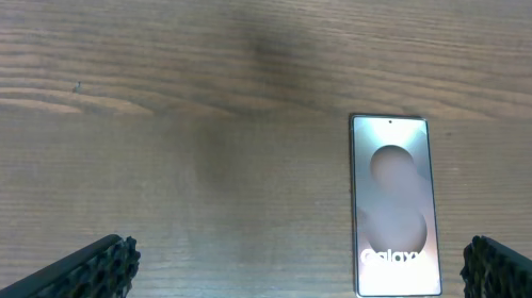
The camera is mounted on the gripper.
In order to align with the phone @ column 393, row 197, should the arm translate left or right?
I'd say right.
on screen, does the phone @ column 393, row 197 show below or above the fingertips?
The phone @ column 393, row 197 appears above the fingertips in the image.
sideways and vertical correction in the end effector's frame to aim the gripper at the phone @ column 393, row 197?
Move 0.086 meters to the right and 0.119 meters down.
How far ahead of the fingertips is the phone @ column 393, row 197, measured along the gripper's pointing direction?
Roughly 0.189 meters.
